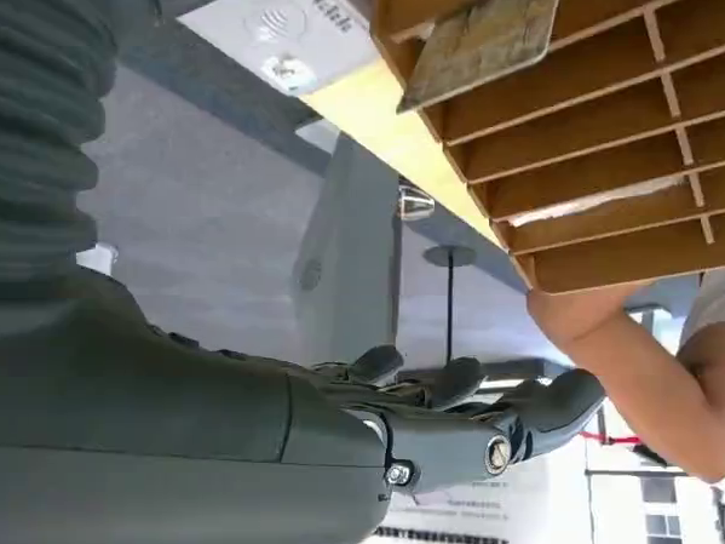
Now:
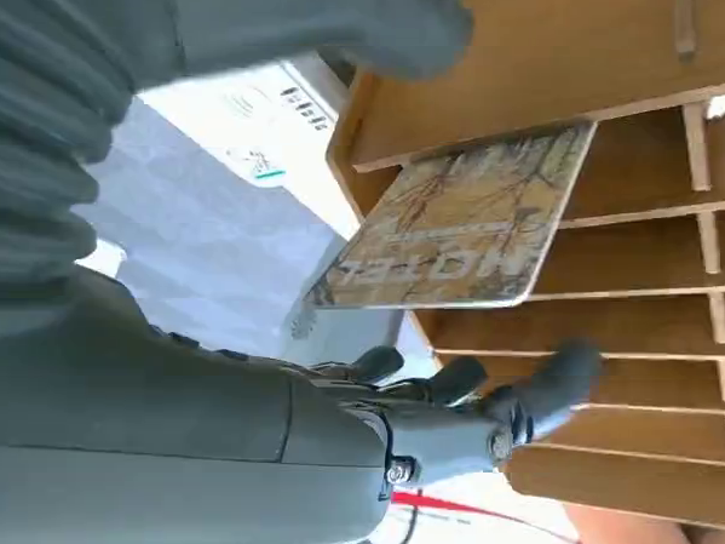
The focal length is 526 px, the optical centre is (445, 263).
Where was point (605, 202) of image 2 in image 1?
[580, 22]
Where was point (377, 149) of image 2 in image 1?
[407, 17]
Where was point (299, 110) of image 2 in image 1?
[328, 16]
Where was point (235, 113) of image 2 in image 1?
[274, 28]
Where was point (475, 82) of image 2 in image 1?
out of view
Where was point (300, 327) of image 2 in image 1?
[308, 276]
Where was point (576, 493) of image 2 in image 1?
[592, 278]
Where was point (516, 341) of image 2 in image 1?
[530, 157]
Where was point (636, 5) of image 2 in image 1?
out of view
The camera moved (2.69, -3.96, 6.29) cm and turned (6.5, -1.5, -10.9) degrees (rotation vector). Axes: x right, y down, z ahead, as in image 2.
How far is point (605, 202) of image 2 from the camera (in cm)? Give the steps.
Match in image 1: (580, 22)
Lens distortion: small
Corrected for the turn = (580, 22) rotated by (-6.5, 1.5, 10.9) degrees = (625, 119)
Shift in y = 119 − 202 = -83 px
Pixels from centre = 119 − 263 = -144 px
Depth = (focal length × move down − pixels from centre × move ahead) ÷ shift = (526 × (-3.96) − (-144) × 6.29) ÷ (-83) = (-2082.96 − (-905.76)) ÷ (-83) = -1177.2 ÷ (-83) = 14.2 cm
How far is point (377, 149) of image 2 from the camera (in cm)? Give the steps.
Match in image 1: (407, 17)
Lens distortion: small
Corrected for the turn = (407, 17) rotated by (-6.5, 1.5, 10.9) degrees = (462, 85)
Shift in x = 462 − 377 = 85 px
Pixels from centre = 462 − 445 = 17 px
Depth = (focal length × move right − pixels from centre × move ahead) ÷ shift = (526 × 2.69 − 17 × 6.29) ÷ 85 = (1414.94 − 106.93) ÷ 85 = 1308.01 ÷ 85 = 15.4 cm
